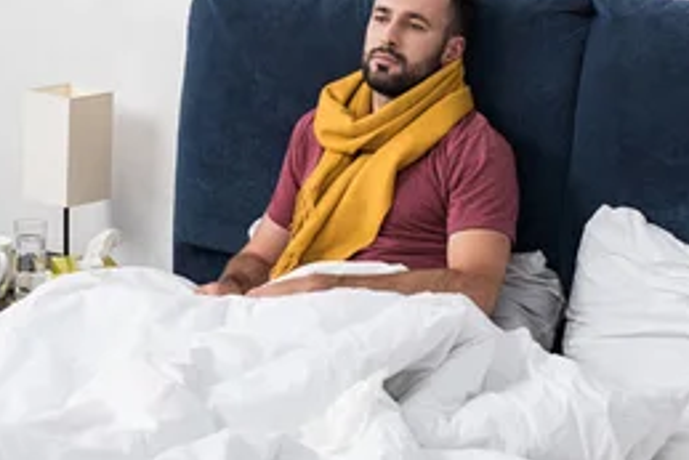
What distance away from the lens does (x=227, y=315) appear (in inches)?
127

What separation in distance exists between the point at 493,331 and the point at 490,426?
0.24m

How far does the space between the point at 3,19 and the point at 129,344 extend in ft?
5.85

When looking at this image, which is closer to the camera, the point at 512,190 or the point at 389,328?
the point at 389,328

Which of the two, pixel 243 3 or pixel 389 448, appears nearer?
pixel 389 448

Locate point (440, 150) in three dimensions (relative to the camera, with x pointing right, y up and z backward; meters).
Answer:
(0.17, 0.14, -3.66)

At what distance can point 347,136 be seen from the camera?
12.1 feet

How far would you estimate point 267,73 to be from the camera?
3.90 meters

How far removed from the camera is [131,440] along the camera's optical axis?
262cm

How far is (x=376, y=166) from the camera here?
3.69 meters

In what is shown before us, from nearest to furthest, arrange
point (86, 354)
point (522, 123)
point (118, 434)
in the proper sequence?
point (118, 434) < point (86, 354) < point (522, 123)

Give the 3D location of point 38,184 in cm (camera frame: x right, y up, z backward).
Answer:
(-65, 10, -438)

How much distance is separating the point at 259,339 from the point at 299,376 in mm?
149

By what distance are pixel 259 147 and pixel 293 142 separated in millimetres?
138

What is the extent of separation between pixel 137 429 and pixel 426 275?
0.99 meters

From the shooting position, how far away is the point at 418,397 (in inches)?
116

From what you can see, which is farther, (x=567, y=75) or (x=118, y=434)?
(x=567, y=75)

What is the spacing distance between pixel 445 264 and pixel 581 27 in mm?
483

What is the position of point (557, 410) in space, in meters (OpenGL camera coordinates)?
(0.30, -0.25, -2.96)

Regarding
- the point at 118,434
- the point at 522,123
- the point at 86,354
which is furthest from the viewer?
the point at 522,123

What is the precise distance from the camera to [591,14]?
144 inches

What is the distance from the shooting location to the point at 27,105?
14.3 feet

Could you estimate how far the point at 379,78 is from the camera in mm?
3694
